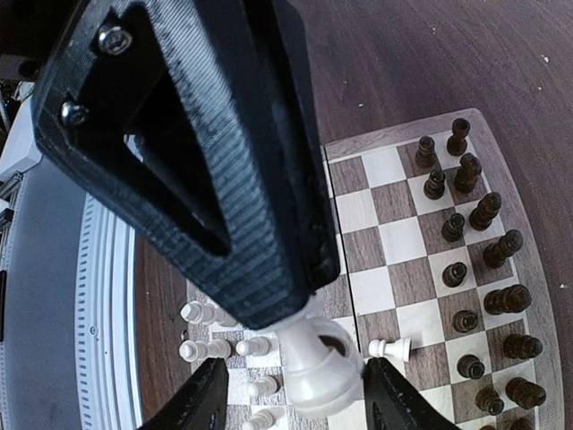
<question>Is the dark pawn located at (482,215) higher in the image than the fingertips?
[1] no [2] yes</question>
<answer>[2] yes</answer>
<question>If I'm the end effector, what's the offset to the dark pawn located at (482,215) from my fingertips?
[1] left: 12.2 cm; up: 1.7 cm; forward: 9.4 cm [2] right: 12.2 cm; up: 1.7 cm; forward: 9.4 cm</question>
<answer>[2] right: 12.2 cm; up: 1.7 cm; forward: 9.4 cm</answer>
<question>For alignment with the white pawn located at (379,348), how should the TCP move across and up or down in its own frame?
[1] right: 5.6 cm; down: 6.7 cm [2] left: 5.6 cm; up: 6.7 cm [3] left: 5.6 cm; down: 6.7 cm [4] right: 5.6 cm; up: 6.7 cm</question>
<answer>[1] right: 5.6 cm; down: 6.7 cm</answer>
